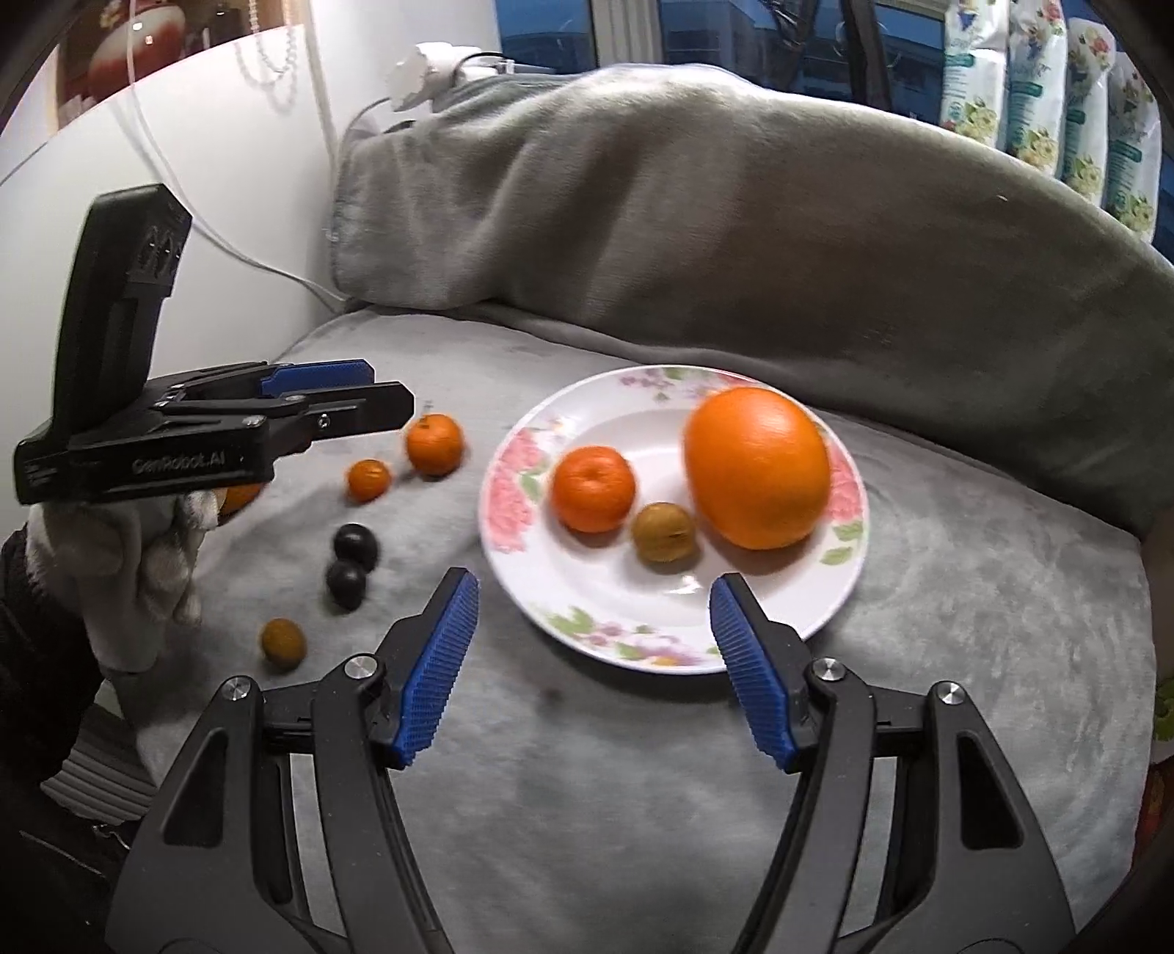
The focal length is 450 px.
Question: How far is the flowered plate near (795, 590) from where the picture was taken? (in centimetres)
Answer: 16.5 centimetres

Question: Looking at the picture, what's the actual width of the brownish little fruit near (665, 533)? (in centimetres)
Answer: 2.8 centimetres

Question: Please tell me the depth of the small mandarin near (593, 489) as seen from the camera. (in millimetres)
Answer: 195 millimetres

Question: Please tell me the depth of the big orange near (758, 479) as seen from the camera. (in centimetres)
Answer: 16.4 centimetres

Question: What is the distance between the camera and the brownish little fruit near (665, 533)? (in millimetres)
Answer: 186 millimetres

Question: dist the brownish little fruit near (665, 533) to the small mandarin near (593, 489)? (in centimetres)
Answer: 3.6 centimetres

